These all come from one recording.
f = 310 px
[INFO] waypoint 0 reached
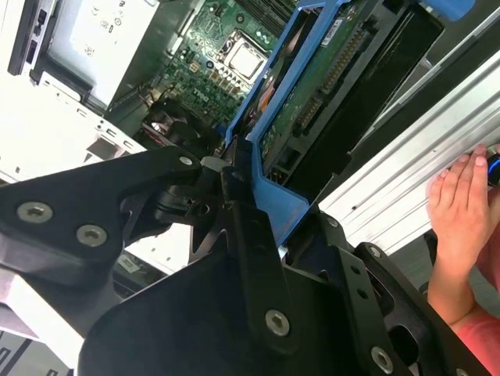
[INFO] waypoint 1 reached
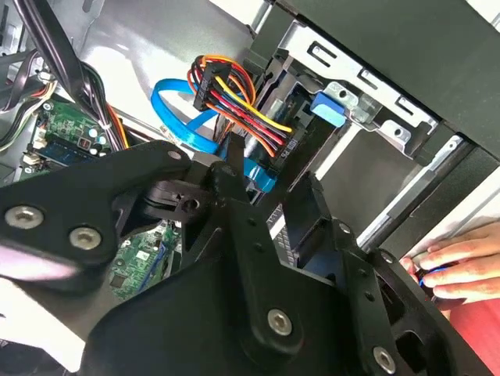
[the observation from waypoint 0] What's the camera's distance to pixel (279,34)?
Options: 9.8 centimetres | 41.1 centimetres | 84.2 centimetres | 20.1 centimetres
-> 41.1 centimetres
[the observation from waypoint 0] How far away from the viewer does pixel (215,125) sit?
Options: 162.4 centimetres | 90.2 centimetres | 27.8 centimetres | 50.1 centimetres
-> 50.1 centimetres
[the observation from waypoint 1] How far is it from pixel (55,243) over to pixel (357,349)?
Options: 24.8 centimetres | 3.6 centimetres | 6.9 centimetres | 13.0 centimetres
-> 6.9 centimetres
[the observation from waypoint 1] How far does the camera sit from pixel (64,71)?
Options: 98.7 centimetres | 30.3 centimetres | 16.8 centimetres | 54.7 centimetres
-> 16.8 centimetres
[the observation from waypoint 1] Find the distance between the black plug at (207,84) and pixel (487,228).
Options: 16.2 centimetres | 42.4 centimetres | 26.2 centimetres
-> 42.4 centimetres
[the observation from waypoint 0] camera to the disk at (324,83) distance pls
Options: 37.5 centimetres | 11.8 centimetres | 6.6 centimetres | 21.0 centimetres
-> 11.8 centimetres
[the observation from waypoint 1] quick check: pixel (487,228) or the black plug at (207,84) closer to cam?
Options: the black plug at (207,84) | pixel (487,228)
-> the black plug at (207,84)
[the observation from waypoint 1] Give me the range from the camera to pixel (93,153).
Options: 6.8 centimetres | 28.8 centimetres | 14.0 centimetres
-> 28.8 centimetres
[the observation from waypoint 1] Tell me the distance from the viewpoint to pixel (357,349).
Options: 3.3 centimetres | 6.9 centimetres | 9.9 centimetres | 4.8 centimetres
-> 6.9 centimetres
